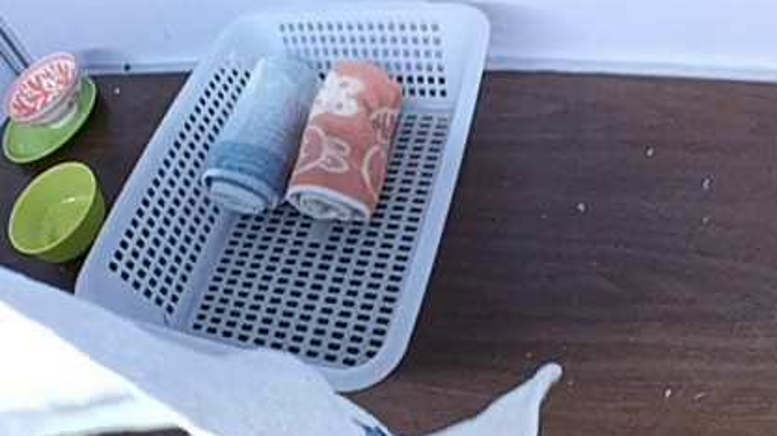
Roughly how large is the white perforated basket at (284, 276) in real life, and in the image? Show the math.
Real size ~ 31.7 cm
Edges: (232, 343), (350, 5)
Size in pixels = sqrt((350 - 232)**2 + (343 - 5)**2) = 358 px
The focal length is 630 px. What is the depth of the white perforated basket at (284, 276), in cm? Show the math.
Distance = focal length * real size / size in pixels = 630 * 31.7 / 358 = 55.8 cm
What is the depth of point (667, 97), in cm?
55.3
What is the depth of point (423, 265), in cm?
38.7
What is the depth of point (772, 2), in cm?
49.0
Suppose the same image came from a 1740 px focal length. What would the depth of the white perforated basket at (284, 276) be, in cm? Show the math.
Distance = focal length * real size / size in pixels = 1740 * 31.7 / 358 = 154.1 cm
